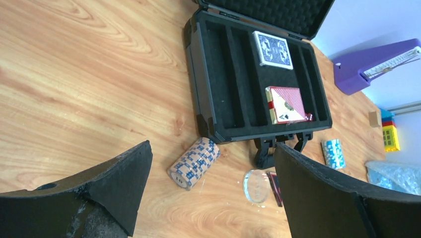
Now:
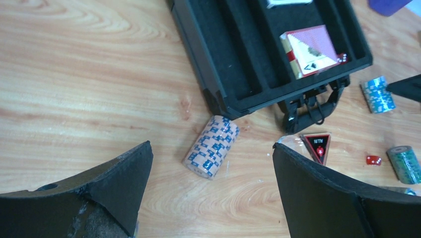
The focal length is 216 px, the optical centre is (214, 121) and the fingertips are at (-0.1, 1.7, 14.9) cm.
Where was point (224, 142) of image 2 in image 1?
[207, 160]
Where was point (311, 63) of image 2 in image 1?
[285, 114]
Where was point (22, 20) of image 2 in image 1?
[69, 25]
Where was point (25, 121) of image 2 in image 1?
[46, 102]
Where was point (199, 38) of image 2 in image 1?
[204, 74]
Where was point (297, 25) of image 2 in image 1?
[279, 83]
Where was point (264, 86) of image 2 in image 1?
[246, 123]
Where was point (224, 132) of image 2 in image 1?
[208, 151]
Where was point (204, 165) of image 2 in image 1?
[187, 174]
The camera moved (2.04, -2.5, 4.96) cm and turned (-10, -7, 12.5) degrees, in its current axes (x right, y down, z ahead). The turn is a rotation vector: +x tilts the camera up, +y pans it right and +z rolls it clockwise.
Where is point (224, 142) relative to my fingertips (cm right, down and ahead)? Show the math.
In image 1: (207, 160)
Lens distortion: small
Without the rotation = (207, 160) rotated by (10, 7, -12.5) degrees = (238, 120)
Parallax in y = 120 - 142 = -22 px
Pixels from centre = 120 - 121 = -1 px
Depth = (focal length * move down - pixels from centre * move ahead) / parallax = (216 * (-2.5) - (-1) * 4.96) / (-22) = (-540 - (-4.96)) / (-22) = -535.04 / (-22) = 24.3 cm
Right of the camera: about 1.2 cm
Down from the camera: about 2.5 cm
Offset = (right, down, depth) - fingertips = (1.2, 2.5, 24.3) - (-0.1, 1.7, 14.9) = (1.3, 0.8, 9.4) cm
Between the fingers? no
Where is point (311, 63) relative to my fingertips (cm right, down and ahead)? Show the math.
In image 1: (285, 114)
Lens distortion: small
Without the rotation = (285, 114) rotated by (10, 7, -12.5) degrees = (310, 55)
Parallax in y = 55 - 63 = -8 px, too small to triangulate
Depth: about 29.8 cm
Right of the camera: about 13.5 cm
Down from the camera: about -8.1 cm
Offset = (right, down, depth) - fingertips = (13.5, -8.1, 29.8) - (-0.1, 1.7, 14.9) = (13.6, -9.8, 14.9) cm
Between the fingers? no
